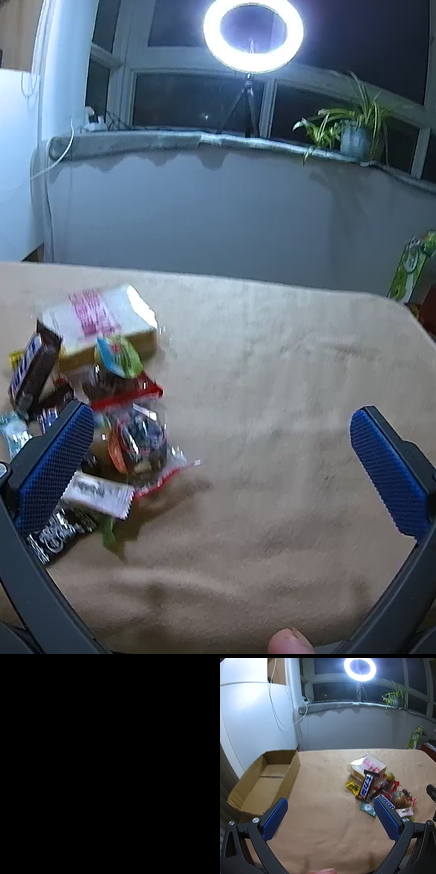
d_depth(the tan desk @ (326, 777), the small yellow packet @ (352, 787)) (centimeters) ... 5
further back: the spot at (386, 761) or the bagged sandwich @ (367, 766) ... spot at (386, 761)
real distance the tan desk @ (326, 777) to the spot at (323, 848) (centimeters) ... 21
